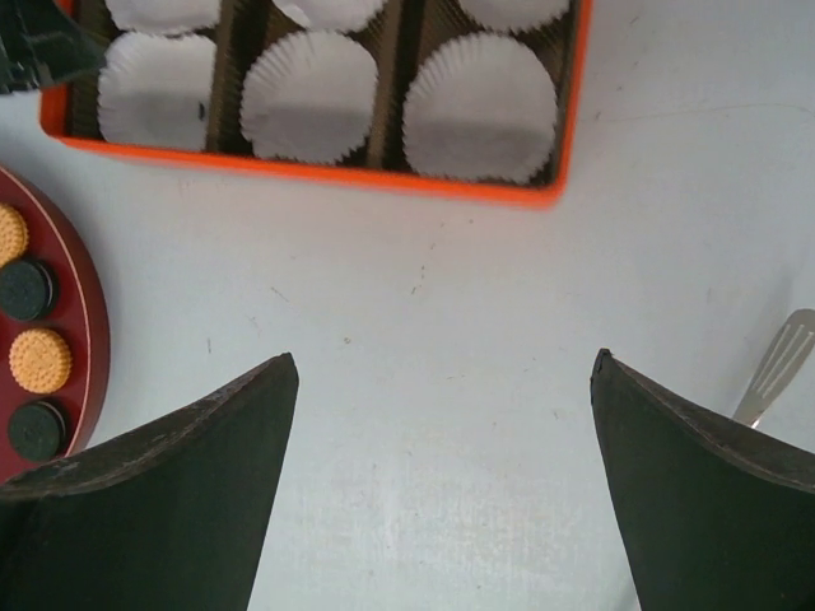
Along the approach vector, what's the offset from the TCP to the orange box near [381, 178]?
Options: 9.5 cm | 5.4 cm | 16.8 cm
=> 16.8 cm
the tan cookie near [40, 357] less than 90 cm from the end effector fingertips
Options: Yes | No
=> Yes
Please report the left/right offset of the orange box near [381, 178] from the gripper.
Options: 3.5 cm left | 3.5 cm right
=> 3.5 cm left
